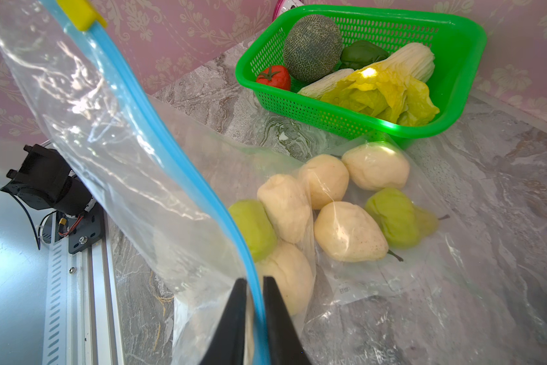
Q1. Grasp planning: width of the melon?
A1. 11.0 cm.

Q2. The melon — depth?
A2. 41.6 cm.

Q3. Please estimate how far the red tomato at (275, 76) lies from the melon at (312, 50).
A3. 8.1 cm.

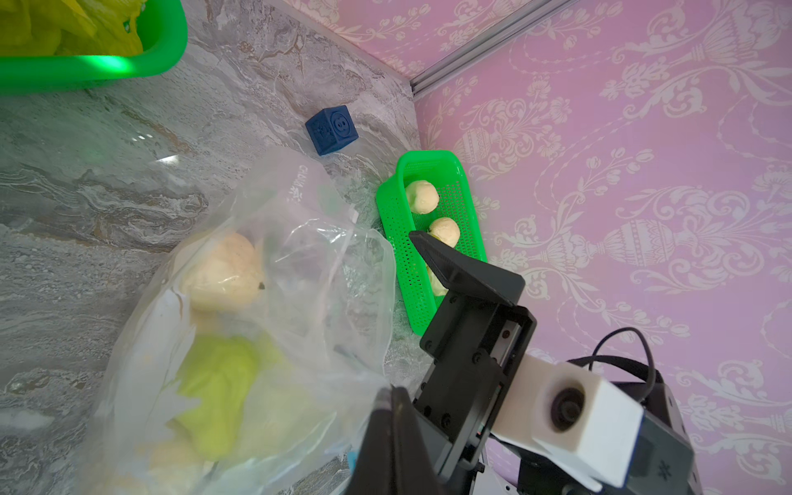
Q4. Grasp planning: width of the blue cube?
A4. 7.3 cm.

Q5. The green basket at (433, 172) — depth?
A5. 66.0 cm.

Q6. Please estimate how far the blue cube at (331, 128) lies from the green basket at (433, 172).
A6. 29.7 cm.

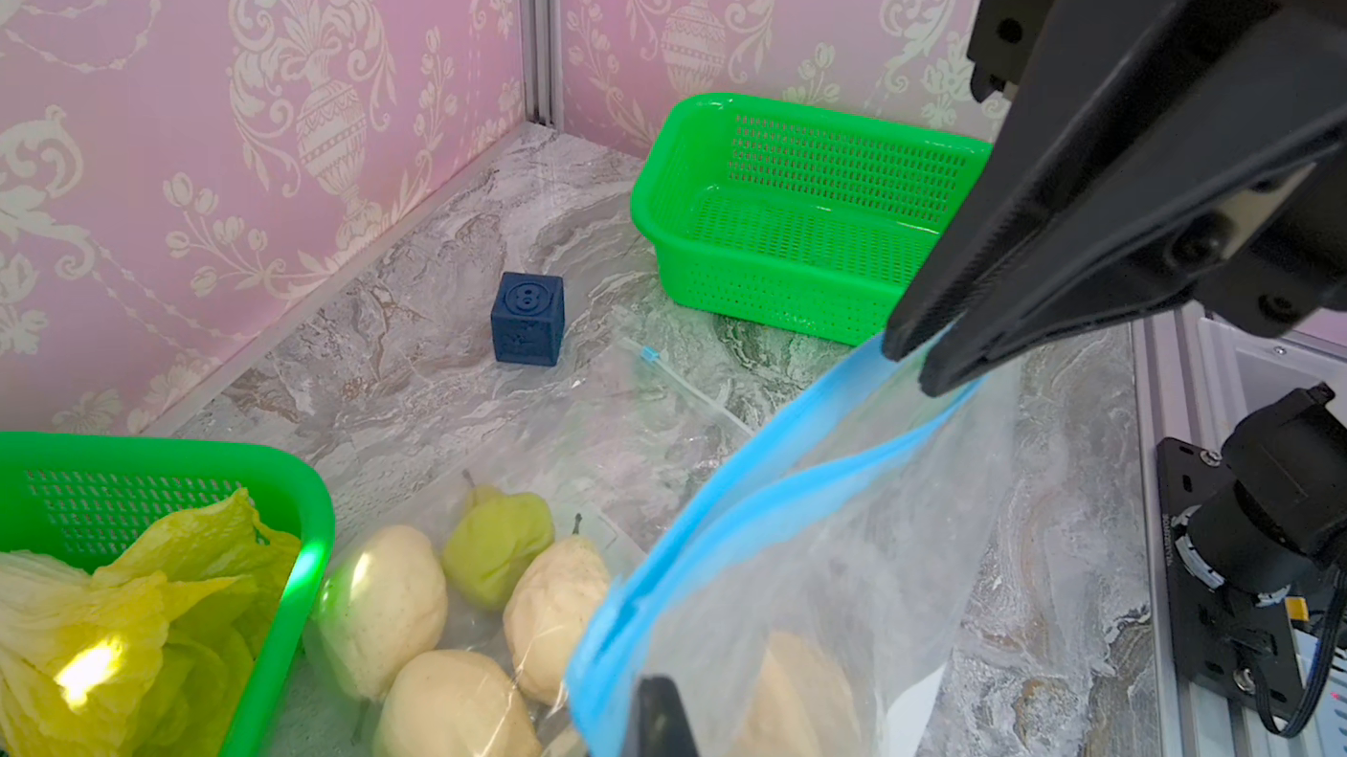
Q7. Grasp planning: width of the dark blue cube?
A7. 6.1 cm.

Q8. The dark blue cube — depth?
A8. 55.1 cm.

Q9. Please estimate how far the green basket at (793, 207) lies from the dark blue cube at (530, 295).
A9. 34.1 cm.

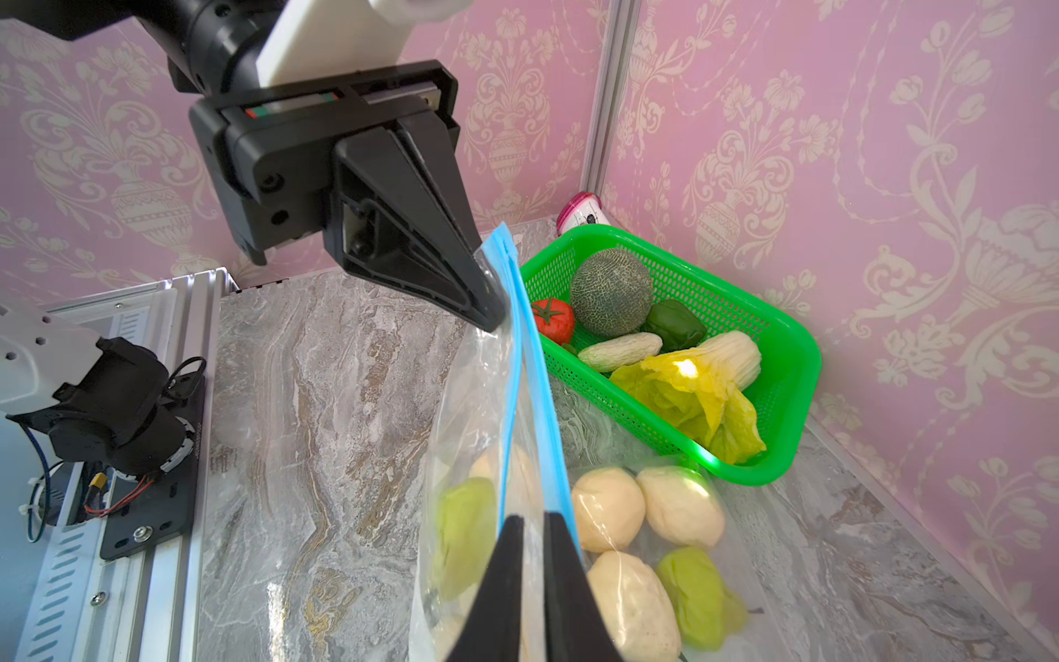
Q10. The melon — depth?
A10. 49.2 cm.

